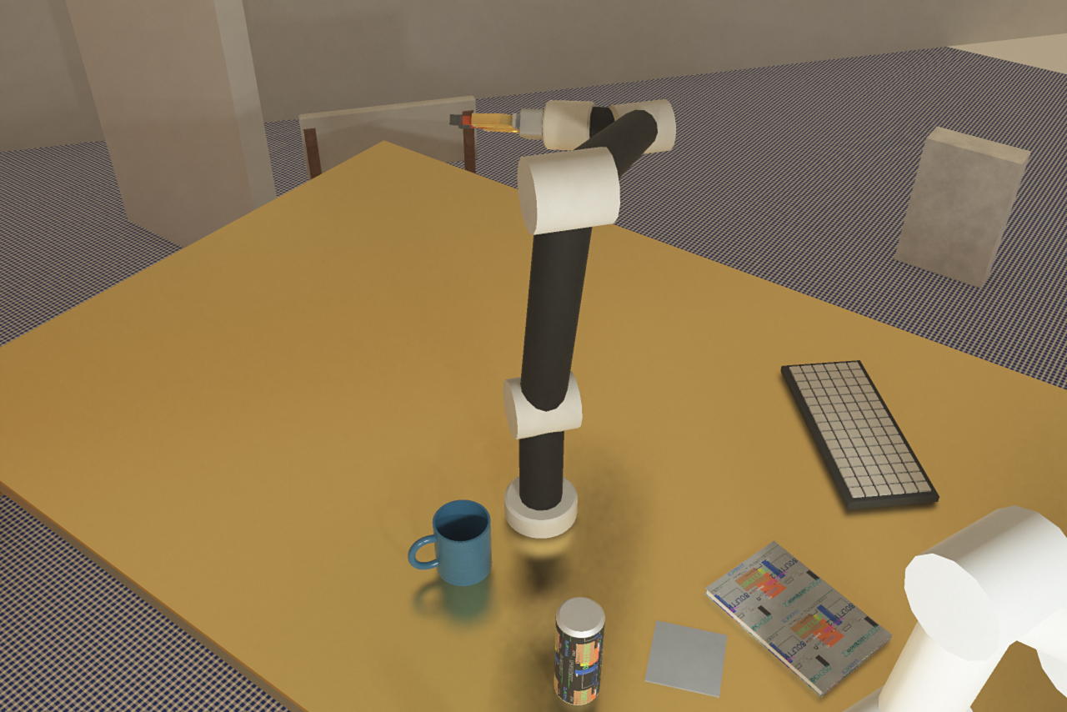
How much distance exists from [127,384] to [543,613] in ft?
2.57

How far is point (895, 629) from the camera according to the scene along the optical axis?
1235 mm

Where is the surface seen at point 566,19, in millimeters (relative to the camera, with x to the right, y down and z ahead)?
(141, -1436, 4327)

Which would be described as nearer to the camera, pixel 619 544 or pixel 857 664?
pixel 857 664

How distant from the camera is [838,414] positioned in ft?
4.98

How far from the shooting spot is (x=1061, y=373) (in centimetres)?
296.9

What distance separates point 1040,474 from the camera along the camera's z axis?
1442 millimetres

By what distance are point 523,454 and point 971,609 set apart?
626mm

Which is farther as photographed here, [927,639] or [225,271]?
[225,271]

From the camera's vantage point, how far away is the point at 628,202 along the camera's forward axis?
374.3 cm

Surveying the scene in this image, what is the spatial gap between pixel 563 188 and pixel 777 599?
2.031 feet

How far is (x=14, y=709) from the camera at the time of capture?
2.10 meters

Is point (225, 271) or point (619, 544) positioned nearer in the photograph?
point (619, 544)

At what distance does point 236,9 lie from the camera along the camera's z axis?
2777 millimetres

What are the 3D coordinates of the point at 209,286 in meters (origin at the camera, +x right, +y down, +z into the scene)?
(-0.576, -0.124, 1.805)

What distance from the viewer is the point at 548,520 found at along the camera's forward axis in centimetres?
132.7

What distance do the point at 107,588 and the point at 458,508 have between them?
142.3 cm
